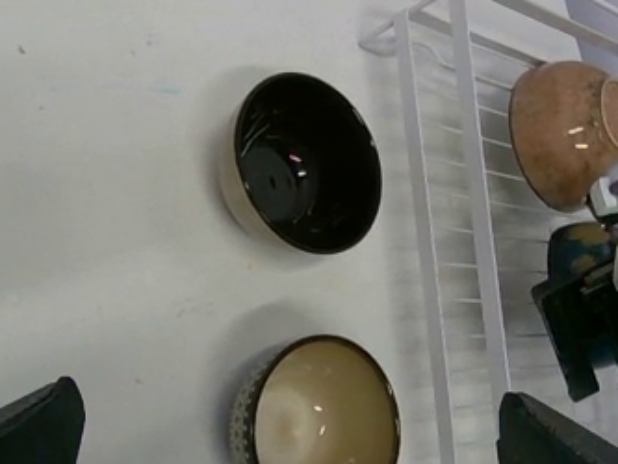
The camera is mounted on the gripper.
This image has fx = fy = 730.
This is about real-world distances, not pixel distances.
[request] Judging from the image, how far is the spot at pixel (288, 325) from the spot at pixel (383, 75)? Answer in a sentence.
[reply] That's roughly 9.1in.
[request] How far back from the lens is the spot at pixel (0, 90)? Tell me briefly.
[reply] 15.8in from the camera.
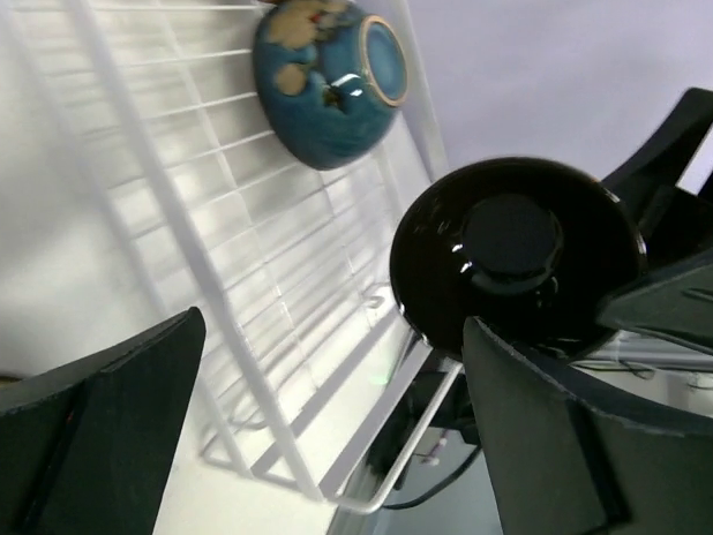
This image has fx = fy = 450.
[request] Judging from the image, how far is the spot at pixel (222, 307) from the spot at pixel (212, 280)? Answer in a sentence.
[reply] That's roughly 0.5in.
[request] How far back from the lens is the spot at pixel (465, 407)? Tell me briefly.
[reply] 18.6in from the camera.
